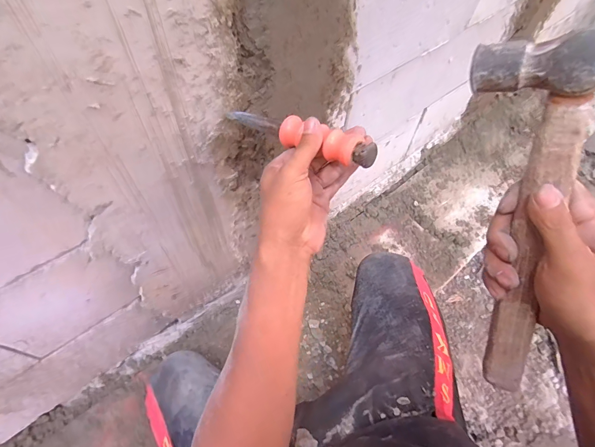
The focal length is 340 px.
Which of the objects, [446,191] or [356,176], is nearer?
[356,176]

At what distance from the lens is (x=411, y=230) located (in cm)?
96.7

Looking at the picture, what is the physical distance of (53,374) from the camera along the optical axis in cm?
57.8

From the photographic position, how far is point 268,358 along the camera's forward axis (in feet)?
0.97

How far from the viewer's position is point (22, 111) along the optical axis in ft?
0.89

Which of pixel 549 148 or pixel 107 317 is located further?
pixel 107 317

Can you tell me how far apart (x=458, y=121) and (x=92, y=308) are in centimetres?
118.8

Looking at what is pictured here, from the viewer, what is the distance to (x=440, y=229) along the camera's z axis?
1006 mm

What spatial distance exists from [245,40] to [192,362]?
546 millimetres

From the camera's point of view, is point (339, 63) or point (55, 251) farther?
point (339, 63)

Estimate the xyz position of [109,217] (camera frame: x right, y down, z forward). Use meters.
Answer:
(-0.229, -0.008, 0.407)

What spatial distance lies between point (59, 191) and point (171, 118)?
13.6cm

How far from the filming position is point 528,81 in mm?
231

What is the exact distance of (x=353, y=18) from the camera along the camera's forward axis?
1.540 ft

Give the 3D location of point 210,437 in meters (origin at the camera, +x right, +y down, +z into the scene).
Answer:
(-0.076, 0.185, 0.291)

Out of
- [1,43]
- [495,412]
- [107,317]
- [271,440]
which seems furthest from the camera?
[495,412]

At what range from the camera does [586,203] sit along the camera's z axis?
24.3 cm

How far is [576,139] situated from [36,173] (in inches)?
17.37

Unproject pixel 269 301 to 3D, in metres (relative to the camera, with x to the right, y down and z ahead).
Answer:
(-0.025, 0.070, 0.304)

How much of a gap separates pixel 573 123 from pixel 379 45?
41.6 centimetres

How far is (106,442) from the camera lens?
0.67m

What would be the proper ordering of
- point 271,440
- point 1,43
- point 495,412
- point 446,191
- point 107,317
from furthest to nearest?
point 446,191
point 495,412
point 107,317
point 271,440
point 1,43

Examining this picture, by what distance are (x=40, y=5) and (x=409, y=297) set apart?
1.904ft
